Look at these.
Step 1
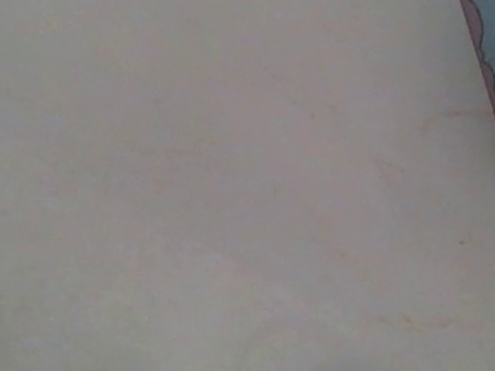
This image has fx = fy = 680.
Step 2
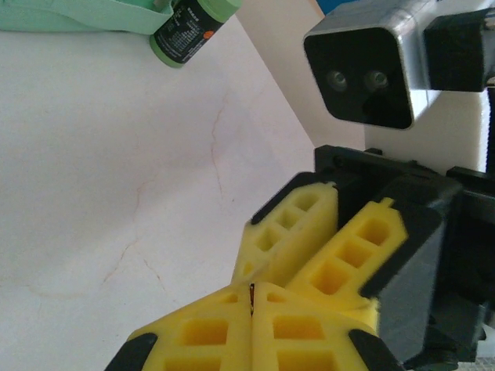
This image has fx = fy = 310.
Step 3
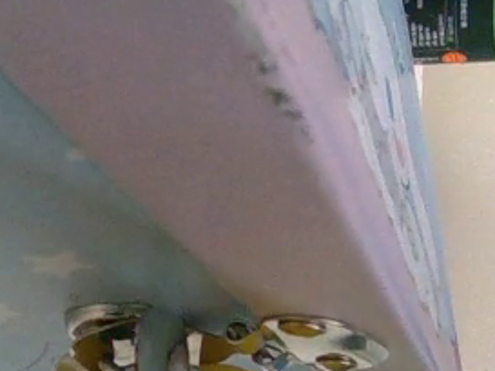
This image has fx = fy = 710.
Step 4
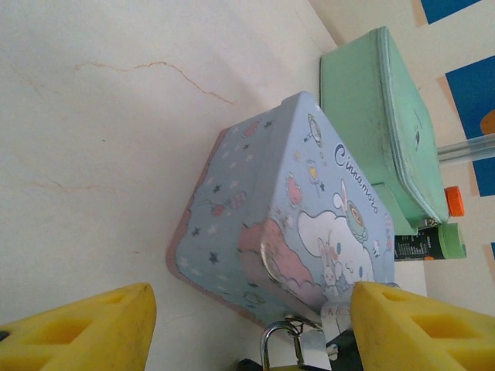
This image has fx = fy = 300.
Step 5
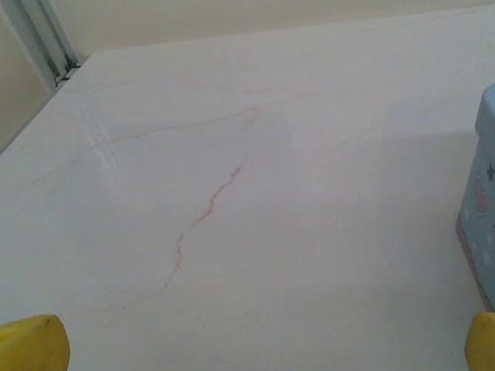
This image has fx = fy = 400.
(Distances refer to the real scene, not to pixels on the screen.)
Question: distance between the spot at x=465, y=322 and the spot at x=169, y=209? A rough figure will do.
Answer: 0.17 meters

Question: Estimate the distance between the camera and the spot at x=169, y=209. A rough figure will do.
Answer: 0.25 meters

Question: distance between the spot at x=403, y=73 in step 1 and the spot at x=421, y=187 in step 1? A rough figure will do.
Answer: 0.04 meters

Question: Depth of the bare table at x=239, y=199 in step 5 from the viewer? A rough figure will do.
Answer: 0.24 meters

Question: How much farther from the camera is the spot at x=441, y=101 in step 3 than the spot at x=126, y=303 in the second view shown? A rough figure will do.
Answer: 0.48 meters

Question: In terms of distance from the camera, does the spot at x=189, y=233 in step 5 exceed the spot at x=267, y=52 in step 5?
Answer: No

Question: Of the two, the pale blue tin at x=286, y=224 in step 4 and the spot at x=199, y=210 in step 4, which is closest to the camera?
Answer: The pale blue tin at x=286, y=224 in step 4

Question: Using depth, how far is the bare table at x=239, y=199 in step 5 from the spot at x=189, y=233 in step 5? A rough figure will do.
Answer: 0.04 meters

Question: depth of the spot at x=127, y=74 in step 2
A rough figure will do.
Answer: 0.32 meters

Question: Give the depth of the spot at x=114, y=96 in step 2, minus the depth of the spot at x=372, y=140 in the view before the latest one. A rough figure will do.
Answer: -0.05 meters

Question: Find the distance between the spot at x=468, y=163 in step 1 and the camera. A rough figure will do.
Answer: 0.23 meters

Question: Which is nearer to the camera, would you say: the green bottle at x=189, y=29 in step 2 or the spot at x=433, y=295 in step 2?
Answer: The spot at x=433, y=295 in step 2

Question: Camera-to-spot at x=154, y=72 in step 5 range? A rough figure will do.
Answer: 0.40 meters

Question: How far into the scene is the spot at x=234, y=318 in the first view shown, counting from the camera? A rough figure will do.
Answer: 0.19 meters

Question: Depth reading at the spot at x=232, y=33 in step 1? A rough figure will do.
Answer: 0.20 meters

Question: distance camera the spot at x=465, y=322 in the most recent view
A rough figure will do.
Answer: 0.16 meters

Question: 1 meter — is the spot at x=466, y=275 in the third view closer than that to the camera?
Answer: Yes

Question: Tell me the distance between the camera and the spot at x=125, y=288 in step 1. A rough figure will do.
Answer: 0.18 meters

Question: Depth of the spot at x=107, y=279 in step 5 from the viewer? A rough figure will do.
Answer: 0.22 meters

